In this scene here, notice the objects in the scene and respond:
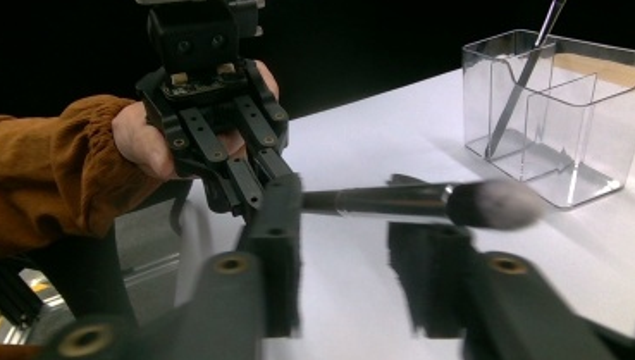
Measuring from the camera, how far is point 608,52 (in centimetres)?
26.3

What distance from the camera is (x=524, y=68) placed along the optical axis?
31.0 cm

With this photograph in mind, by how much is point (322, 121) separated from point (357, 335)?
1.087 feet

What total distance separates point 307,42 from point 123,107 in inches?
23.19

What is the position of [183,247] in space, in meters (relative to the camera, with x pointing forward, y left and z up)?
(0.345, 0.125, -0.062)

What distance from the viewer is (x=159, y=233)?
5.100 feet

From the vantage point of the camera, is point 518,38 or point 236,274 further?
point 518,38

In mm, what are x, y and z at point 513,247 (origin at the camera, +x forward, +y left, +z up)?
(261, -137, -47)

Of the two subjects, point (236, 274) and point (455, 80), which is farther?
point (455, 80)

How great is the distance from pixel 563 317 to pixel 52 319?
1636mm

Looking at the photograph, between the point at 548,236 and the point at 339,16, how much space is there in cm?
68.2

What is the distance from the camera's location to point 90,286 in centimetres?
43.4

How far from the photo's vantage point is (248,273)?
0.246 feet

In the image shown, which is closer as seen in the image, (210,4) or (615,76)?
(210,4)

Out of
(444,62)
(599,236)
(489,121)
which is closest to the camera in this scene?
(599,236)

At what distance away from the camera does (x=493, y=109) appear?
12.38 inches

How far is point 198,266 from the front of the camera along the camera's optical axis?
1.045 feet

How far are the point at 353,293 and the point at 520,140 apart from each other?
0.579 ft

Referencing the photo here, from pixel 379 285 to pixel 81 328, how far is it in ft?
0.72

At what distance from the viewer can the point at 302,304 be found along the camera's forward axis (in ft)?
0.86

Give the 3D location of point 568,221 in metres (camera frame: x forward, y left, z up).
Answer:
(0.270, -0.181, -0.030)

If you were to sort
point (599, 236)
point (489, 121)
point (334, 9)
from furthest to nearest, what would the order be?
1. point (334, 9)
2. point (489, 121)
3. point (599, 236)

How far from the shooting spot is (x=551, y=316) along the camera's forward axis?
62mm
